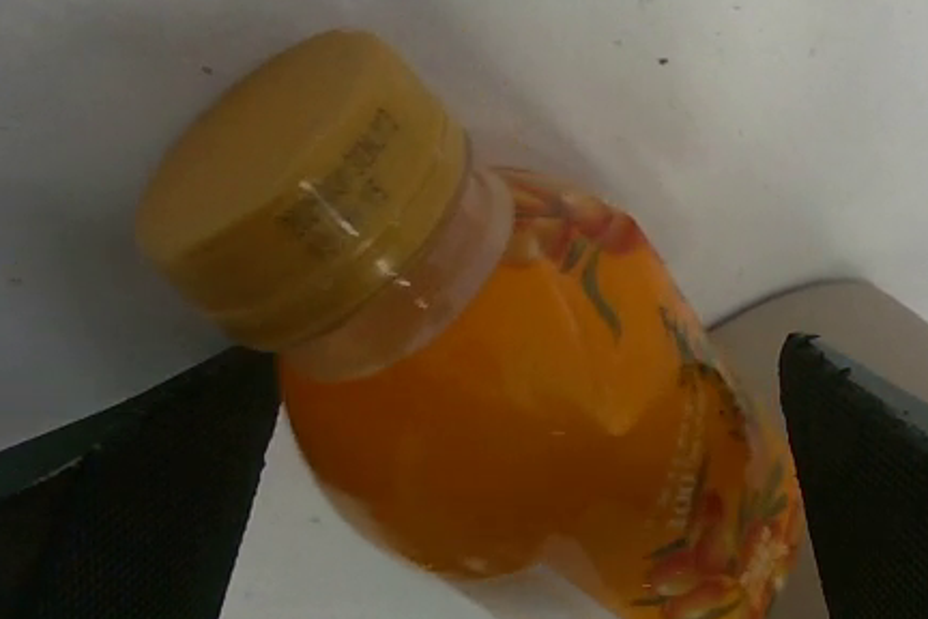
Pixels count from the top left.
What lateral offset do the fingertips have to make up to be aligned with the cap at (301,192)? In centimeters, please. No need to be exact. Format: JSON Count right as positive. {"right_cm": -2}
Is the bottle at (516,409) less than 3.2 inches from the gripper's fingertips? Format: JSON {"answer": true}
